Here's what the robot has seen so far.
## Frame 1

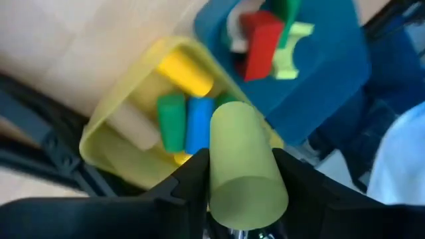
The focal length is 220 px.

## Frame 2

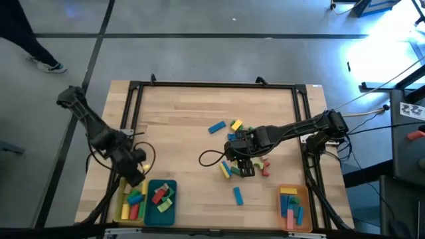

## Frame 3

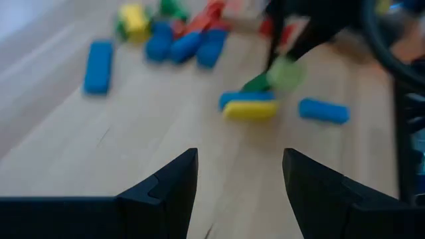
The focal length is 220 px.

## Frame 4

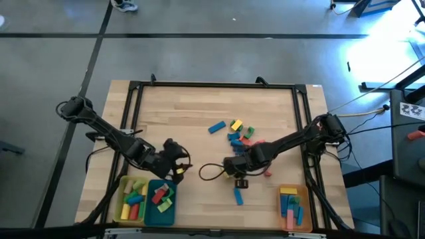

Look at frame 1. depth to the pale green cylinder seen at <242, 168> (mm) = 76
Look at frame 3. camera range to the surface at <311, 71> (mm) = 393
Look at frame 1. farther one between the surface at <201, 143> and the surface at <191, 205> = surface at <201, 143>
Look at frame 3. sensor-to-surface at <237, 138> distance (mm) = 297
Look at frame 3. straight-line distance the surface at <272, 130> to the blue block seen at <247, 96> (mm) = 62
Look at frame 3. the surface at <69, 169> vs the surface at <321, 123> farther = surface at <321, 123>
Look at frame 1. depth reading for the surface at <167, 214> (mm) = 42
